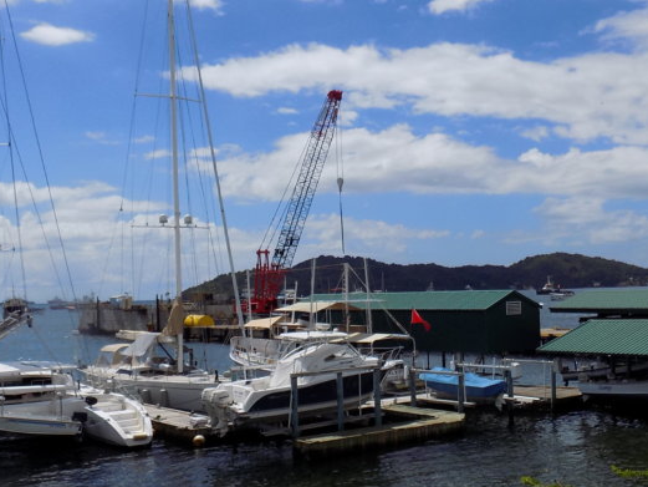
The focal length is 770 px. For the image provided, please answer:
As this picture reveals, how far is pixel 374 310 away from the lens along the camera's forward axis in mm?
57052

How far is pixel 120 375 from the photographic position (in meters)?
41.9

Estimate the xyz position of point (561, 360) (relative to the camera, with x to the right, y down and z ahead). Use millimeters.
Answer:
(17305, 8538, 54846)

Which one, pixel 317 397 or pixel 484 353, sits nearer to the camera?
pixel 317 397

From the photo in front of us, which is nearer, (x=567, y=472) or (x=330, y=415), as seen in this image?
(x=567, y=472)

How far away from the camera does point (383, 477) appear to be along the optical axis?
1048 inches

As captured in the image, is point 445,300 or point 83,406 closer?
point 83,406

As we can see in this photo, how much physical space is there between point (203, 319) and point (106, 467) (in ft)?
58.0

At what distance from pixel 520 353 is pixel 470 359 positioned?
16.0 feet

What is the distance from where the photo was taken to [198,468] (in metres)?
28.9

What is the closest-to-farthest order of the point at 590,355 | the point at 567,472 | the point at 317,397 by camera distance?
the point at 567,472
the point at 317,397
the point at 590,355

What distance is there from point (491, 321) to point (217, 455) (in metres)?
22.8

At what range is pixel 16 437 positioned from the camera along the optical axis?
3219cm

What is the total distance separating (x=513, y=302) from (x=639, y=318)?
28.7 ft

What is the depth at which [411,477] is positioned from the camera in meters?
26.3

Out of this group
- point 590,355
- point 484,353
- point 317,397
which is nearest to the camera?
point 317,397

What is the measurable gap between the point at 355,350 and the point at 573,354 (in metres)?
12.5

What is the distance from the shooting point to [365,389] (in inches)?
1340

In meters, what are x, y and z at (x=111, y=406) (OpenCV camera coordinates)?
(-9.57, 7.44, 35.84)

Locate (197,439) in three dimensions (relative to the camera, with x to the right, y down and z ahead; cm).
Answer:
(-524, 819, 3263)

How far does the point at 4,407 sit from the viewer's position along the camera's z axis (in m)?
31.8

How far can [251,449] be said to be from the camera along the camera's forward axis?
32237 mm

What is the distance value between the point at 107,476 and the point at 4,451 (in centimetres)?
783
